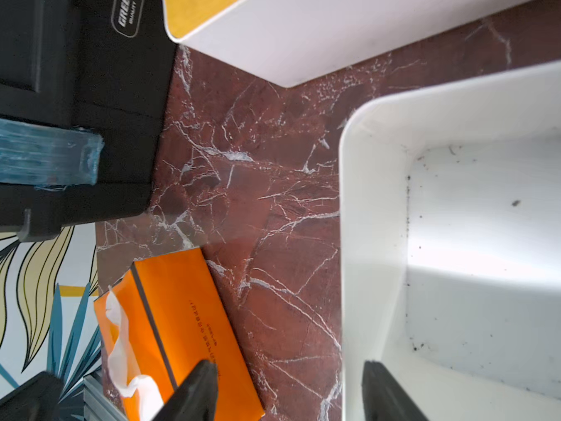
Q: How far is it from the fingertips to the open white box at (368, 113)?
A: 3.5 inches.
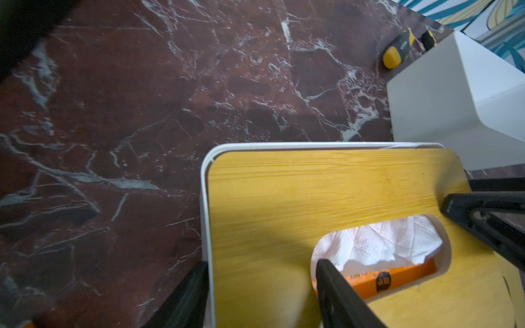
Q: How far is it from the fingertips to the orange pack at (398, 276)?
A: 3.6 inches.
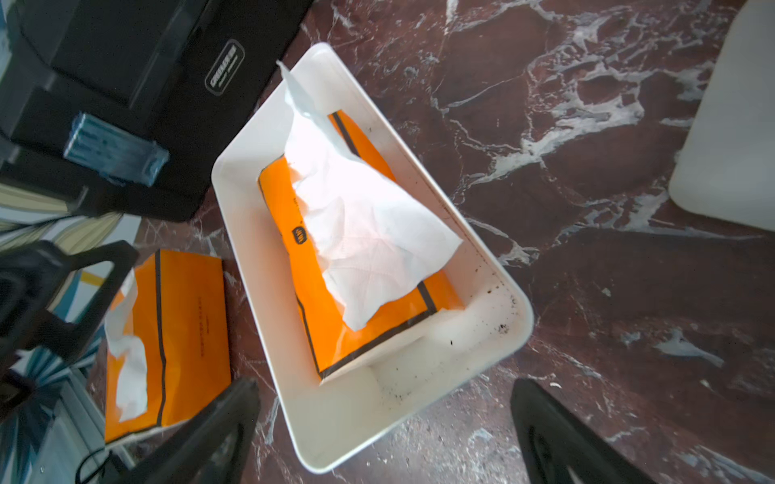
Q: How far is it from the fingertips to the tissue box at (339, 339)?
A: 2.4 inches.
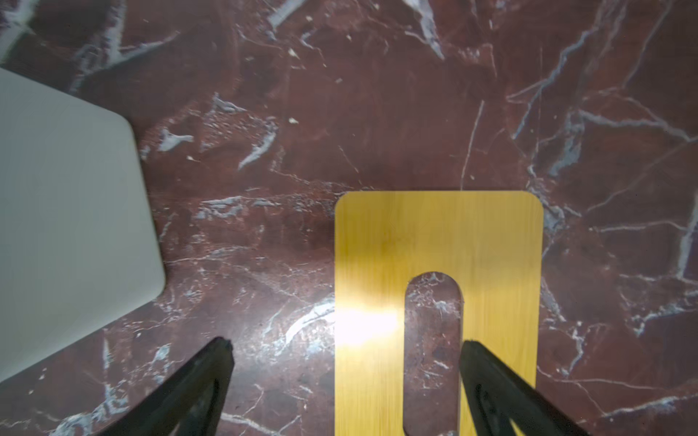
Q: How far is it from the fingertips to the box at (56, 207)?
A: 6.0 inches.
